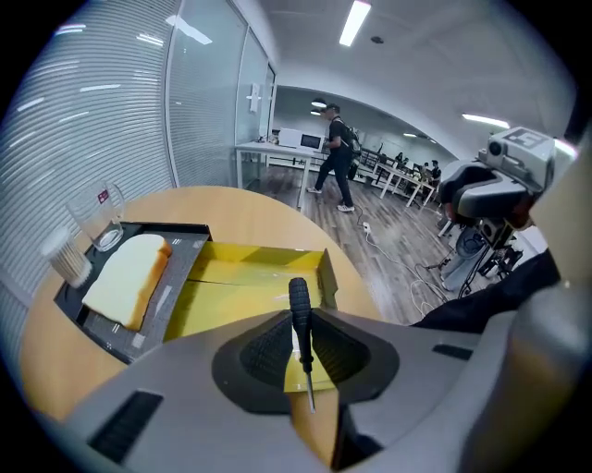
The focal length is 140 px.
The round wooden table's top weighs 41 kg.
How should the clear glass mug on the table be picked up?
Grip it gently by the handle or around the body and keep it upright, since glass can crack or slip.
Okay, the point at x=301, y=108 versus the point at x=380, y=286: which one's closer to the camera?
the point at x=380, y=286
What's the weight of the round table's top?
The round table's top weighs 41 kg.
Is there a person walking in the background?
Yes, a person in dark clothes is walking in the background.
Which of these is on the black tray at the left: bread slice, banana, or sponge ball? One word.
Bread
From this vantage point, how far off is the screwdriver at x=300, y=315?
0.11 meters
I'd like the distance from the camera to the point at x=270, y=175.
2.97 meters
